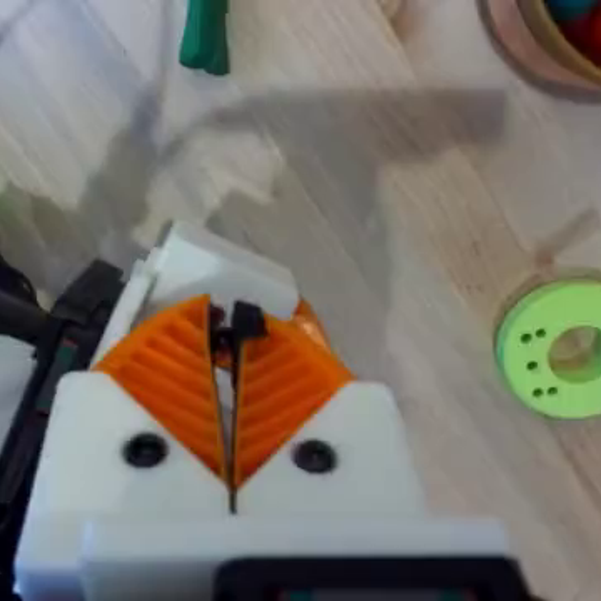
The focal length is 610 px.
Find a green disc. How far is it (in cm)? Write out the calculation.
Pixel: (575, 386)
Edge pixels: (575, 281), (575, 418)
Apparent size = 418 − 281 = 137 px
Real size ≈ 8.8 cm
Depth = focal length × real size ÷ apparent size = 610 × 8.8 ÷ 137 = 39.2 cm
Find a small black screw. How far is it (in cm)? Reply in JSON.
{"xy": [313, 453], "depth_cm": 13.8}
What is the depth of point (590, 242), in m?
0.374
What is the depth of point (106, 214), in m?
0.402
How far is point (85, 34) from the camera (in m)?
0.374
